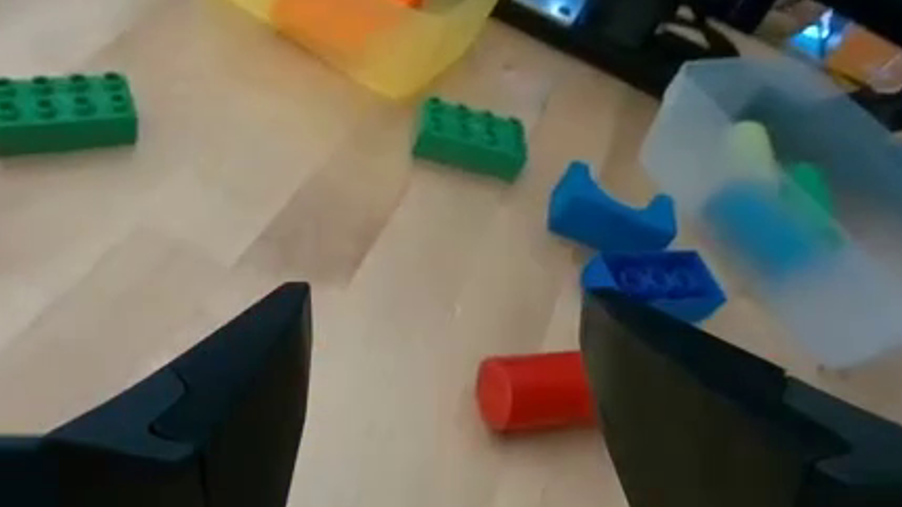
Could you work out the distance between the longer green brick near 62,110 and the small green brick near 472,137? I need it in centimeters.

~21.0cm.

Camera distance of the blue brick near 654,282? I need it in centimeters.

~33.5cm.

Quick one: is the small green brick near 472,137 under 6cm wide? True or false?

True.

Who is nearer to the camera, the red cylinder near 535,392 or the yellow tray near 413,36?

The red cylinder.

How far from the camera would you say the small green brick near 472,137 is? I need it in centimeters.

~37.9cm.

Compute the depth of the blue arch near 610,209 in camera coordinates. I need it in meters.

~0.353m.

